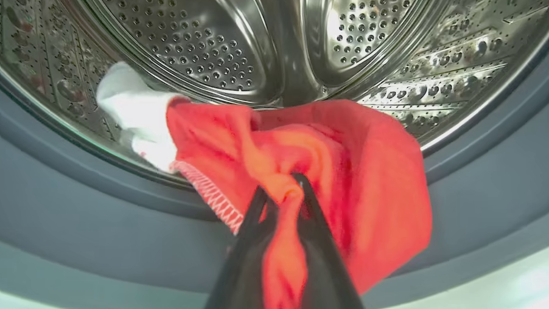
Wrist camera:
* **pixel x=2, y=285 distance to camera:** 11.0 centimetres.
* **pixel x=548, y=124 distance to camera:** 11.3 centimetres.
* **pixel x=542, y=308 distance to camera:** 15.0 centimetres.
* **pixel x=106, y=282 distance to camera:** 13.0 centimetres.
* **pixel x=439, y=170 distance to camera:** 14.8 centimetres.
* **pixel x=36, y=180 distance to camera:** 14.9 centimetres.
